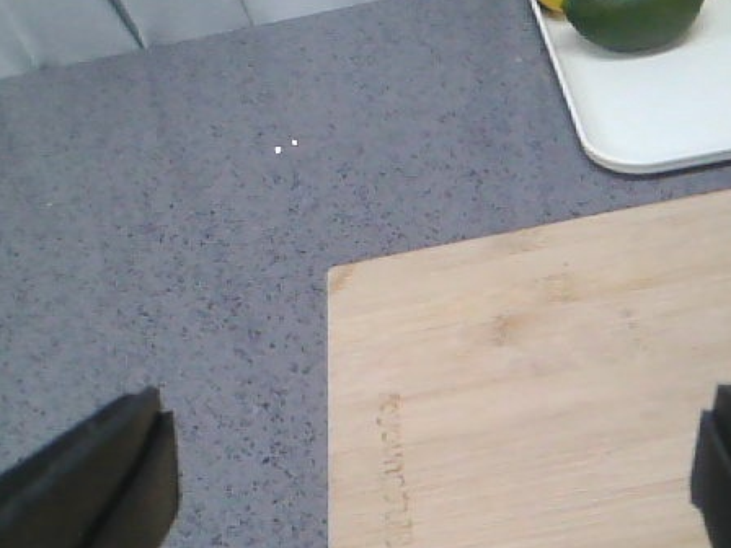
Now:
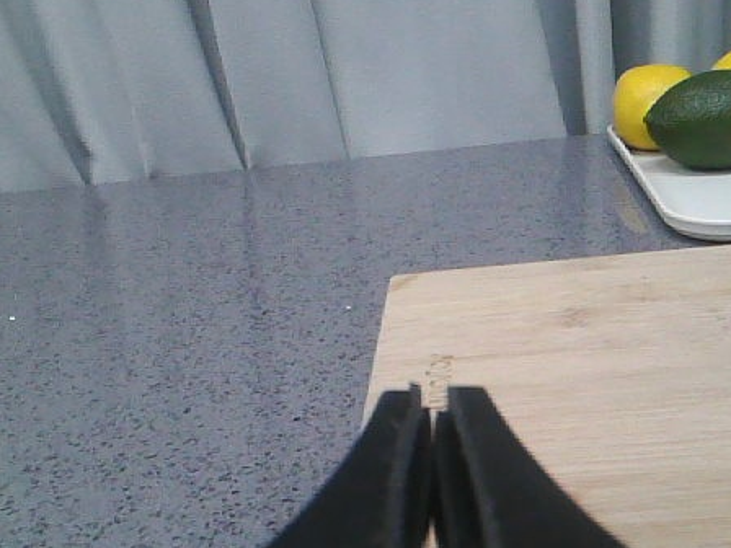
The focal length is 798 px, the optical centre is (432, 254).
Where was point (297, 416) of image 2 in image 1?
[266, 456]
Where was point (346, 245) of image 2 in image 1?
[273, 188]
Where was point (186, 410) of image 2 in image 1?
hidden
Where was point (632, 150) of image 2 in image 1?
[550, 16]
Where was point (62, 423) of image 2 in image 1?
hidden
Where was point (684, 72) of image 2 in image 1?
out of view
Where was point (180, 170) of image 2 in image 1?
[71, 58]
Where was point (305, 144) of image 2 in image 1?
[202, 16]
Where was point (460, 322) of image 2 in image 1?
[401, 340]
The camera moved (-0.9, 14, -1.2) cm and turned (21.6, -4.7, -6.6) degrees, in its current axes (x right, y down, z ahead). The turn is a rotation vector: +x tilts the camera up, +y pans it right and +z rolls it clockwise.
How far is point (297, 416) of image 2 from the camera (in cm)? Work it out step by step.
Same point in image 1: (266, 456)
Lens distortion: small
Without the rotation = (266, 456) rotated by (-21.6, 4.7, 6.6) degrees = (264, 800)
Shift in y = 800 - 416 = 384 px
Pixels from centre = 800 - 254 = 546 px
Depth = (focal length * move down - pixels from centre * move ahead) / shift = (798 * 14 - 546 * (-1.2)) / 384 = (11172 - (-655.2)) / 384 = 11827.2 / 384 = 30.8 cm
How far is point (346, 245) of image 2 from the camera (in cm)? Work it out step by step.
Same point in image 1: (273, 188)
Lens distortion: small
Without the rotation = (273, 188) rotated by (-21.6, 4.7, 6.6) degrees = (327, 479)
Shift in y = 479 - 245 = 234 px
Pixels from centre = 479 - 254 = 225 px
Depth = (focal length * move down - pixels from centre * move ahead) / shift = (798 * 14 - 225 * (-1.2)) / 234 = (11172 - (-270)) / 234 = 11442 / 234 = 48.9 cm
